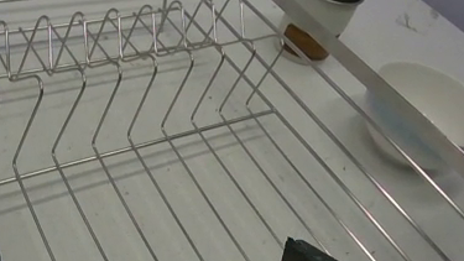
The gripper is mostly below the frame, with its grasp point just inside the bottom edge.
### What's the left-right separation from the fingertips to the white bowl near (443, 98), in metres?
right by 0.280

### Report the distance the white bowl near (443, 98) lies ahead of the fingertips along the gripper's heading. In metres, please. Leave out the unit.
0.291

